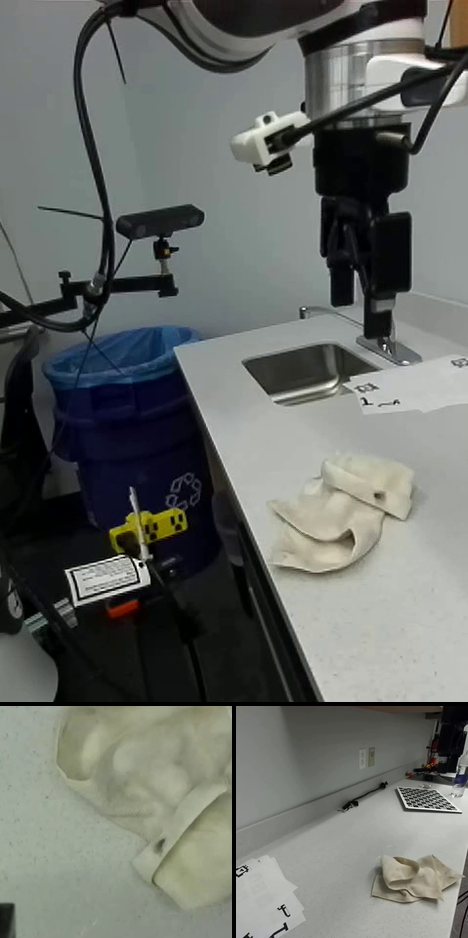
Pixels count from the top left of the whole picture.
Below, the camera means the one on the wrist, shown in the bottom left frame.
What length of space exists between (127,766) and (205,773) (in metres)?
0.072

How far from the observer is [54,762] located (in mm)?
438

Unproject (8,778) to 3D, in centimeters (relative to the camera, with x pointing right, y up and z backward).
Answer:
(-9.5, 3.9, -43.2)

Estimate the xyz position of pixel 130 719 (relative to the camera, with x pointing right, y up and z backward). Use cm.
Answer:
(1.1, 9.0, -44.3)

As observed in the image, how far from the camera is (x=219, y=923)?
1.644ft

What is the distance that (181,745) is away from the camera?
446 millimetres

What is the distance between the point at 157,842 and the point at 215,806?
0.061 m

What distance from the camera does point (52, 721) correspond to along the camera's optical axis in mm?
434

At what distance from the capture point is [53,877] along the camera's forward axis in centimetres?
45.5

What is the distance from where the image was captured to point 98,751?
441 mm

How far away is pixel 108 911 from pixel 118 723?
175 millimetres

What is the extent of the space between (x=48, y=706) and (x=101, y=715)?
0.155 feet

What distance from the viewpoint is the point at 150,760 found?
43.9 cm

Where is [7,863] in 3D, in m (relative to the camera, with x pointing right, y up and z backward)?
(-0.100, -0.038, -0.443)

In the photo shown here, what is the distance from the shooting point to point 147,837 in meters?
0.467

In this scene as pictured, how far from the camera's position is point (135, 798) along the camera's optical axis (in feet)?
1.472
